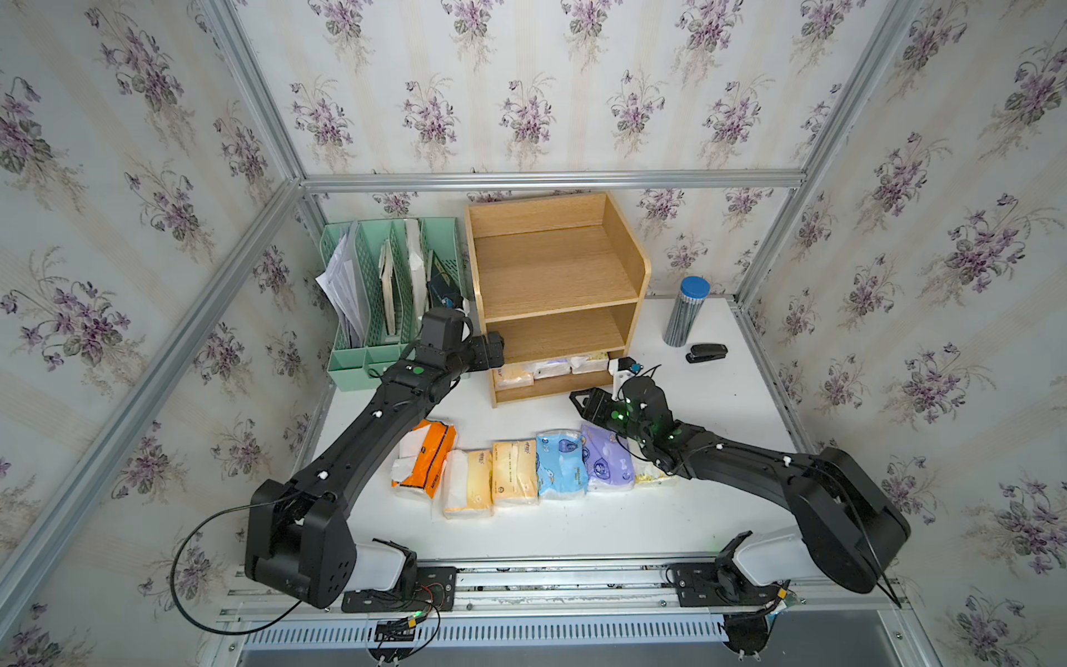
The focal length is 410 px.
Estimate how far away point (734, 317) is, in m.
1.21
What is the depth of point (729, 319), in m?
1.20
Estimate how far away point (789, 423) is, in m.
0.99
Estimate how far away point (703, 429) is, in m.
0.65
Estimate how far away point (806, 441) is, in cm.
99.6
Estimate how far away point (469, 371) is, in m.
0.75
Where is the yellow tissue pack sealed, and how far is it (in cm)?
(516, 461), 85.0 cm
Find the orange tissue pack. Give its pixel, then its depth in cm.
(434, 444), 85.7 cm
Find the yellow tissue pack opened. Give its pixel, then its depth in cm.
(469, 480), 82.6 cm
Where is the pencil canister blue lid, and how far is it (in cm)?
(693, 290), 97.4 cm
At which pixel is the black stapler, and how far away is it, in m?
(700, 351), 1.062 m
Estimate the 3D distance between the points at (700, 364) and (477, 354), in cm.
63.5
